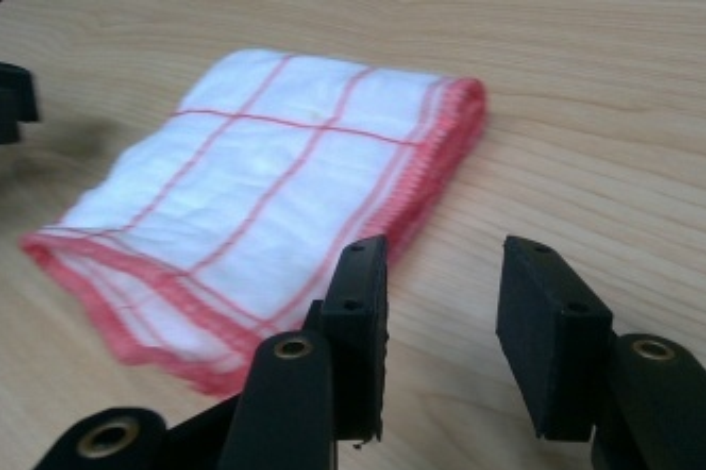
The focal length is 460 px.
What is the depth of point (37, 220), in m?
0.23
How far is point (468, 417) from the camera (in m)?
0.12
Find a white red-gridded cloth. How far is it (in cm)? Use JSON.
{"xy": [300, 158], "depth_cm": 17.0}
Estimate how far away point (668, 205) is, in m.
0.14
